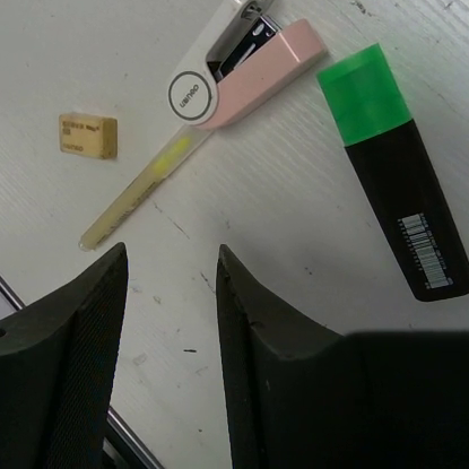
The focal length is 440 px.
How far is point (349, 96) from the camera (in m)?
0.171
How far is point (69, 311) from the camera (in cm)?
9.0
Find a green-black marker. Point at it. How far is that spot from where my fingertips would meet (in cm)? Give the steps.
Where the fingertips would meet: at (171, 253), depth: about 14.9 cm
Green-black marker: at (379, 132), depth: about 16.9 cm
Forward = object depth - fingertip depth = 16.9 - 14.9 = 2.0 cm
Right of the fingertips: about 7.9 cm
Down from the fingertips: about -4.4 cm
Total distance = sqrt(forward^2 + right^2 + down^2) = sqrt(2.0^2 + 7.9^2 + (-4.4)^2) = 9.3 cm
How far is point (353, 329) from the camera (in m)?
0.213
